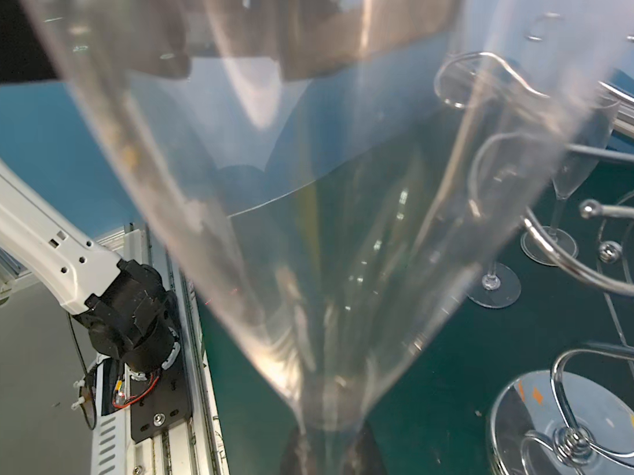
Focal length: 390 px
which farther pixel 464,390 or pixel 14,309:
pixel 14,309
pixel 14,309 to pixel 488,335 dist:
741 mm
larger camera distance pixel 292,454 or pixel 81,452:
pixel 81,452
camera range to pixel 138,329:
443 mm
pixel 488,335 distance from viewpoint:
469 mm
measured depth of pixel 24,207:
368 mm
